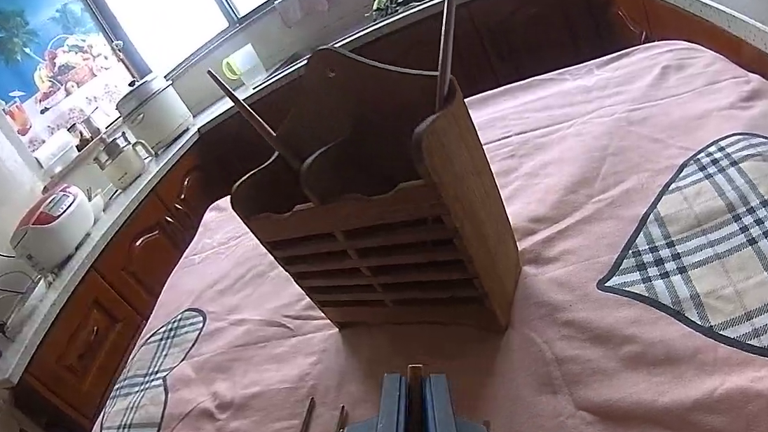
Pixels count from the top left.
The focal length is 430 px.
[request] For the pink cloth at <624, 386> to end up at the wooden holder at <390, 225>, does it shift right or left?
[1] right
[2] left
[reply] 2
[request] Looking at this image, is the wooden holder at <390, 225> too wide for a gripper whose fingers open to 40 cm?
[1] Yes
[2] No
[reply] 2
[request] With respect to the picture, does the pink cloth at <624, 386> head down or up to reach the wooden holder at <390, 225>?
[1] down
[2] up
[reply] 2
